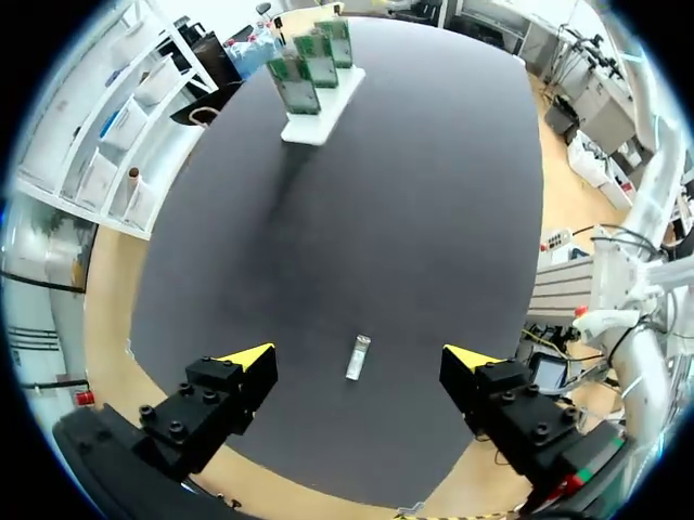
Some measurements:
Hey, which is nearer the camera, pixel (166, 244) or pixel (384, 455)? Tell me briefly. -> Pixel (384, 455) is nearer the lens.
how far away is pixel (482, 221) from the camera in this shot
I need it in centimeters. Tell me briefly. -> Maybe 28.3 centimetres.
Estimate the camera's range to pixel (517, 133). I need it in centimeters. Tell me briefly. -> 30.4 centimetres.
